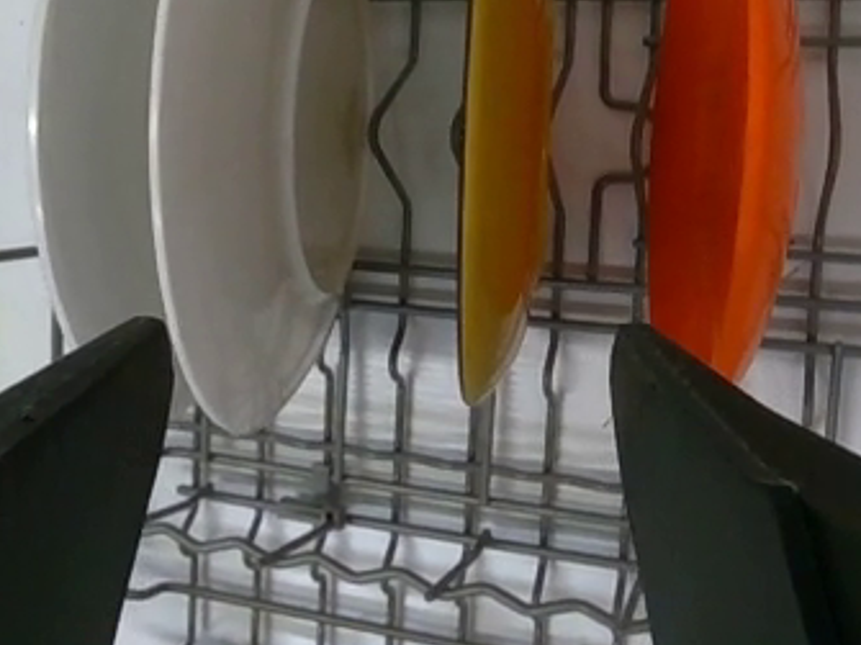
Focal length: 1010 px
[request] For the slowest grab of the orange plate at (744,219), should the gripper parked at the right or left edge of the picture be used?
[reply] Left
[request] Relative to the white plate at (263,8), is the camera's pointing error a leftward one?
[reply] No
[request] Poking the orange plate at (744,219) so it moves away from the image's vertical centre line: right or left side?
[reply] Left
